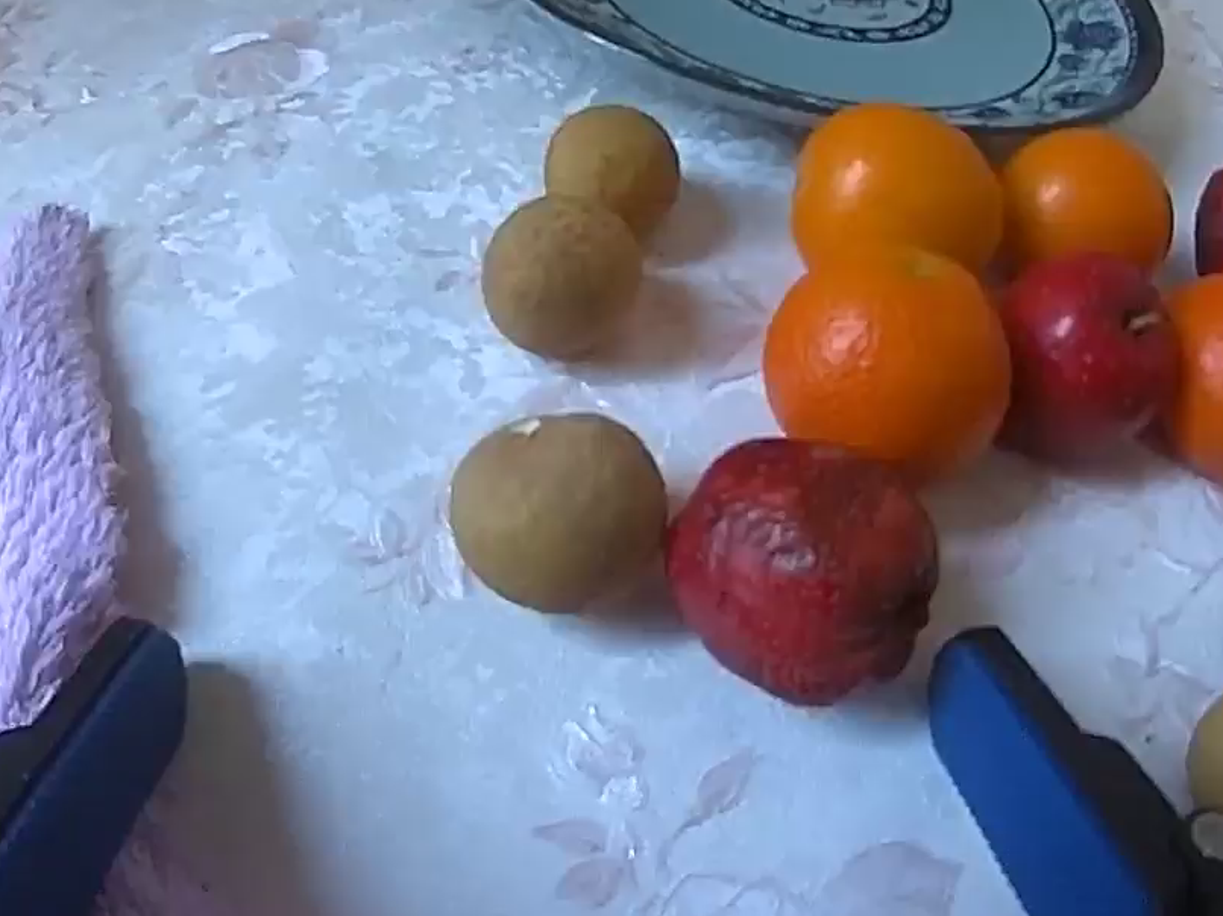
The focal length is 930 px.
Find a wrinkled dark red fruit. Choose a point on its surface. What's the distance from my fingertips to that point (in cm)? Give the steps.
Where the fingertips would meet: at (548, 617), depth: about 13.1 cm
Wrinkled dark red fruit: at (804, 546), depth: about 9.6 cm
Forward = object depth - fingertip depth = 9.6 - 13.1 = -3.5 cm
Right of the fingertips: about 2.8 cm
Down from the fingertips: about -1.6 cm
Straight-line distance = sqrt(forward^2 + right^2 + down^2) = sqrt((-3.5)^2 + 2.8^2 + (-1.6)^2) = 4.8 cm
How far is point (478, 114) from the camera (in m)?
0.184
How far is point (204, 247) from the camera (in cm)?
16.2
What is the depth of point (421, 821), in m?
0.103
